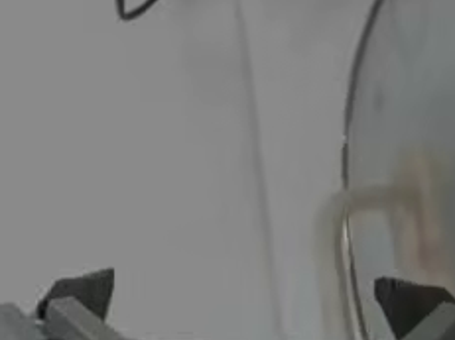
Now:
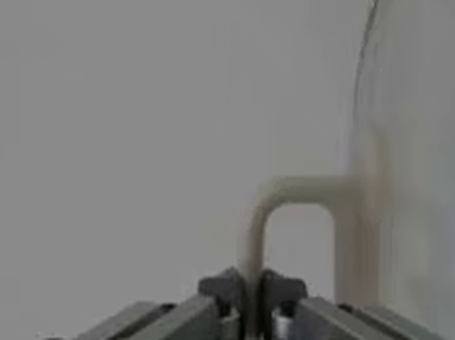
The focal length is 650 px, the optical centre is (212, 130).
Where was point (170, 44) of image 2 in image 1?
[51, 110]
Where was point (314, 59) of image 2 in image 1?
[189, 115]
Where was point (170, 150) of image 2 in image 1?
[57, 212]
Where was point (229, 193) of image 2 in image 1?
[117, 249]
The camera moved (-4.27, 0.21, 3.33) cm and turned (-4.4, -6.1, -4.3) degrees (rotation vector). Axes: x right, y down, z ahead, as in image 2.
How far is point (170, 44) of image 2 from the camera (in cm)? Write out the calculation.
In image 1: (51, 110)
Lens distortion: small
With the camera's turn undone = (51, 110) rotated by (4.4, 6.1, 4.3) degrees = (126, 51)
Shift in x = 126 - 170 = -44 px
Pixels from centre = 126 - 212 = -86 px
Depth = (focal length * move right - pixels from centre * move ahead) / shift = (650 * (-4.27) - (-86) * 3.33) / (-44) = (-2775.5 - (-286.38)) / (-44) = -2489.12 / (-44) = 56.6 cm
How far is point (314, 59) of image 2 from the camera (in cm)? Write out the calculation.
In image 1: (189, 115)
Lens distortion: small
With the camera's turn undone = (189, 115) rotated by (4.4, 6.1, 4.3) degrees = (261, 66)
Shift in x = 261 - 314 = -53 px
Pixels from centre = 261 - 212 = 49 px
Depth = (focal length * move right - pixels from centre * move ahead) / shift = (650 * (-4.27) - 49 * 3.33) / (-53) = (-2775.5 - 163.17) / (-53) = -2938.67 / (-53) = 55.4 cm
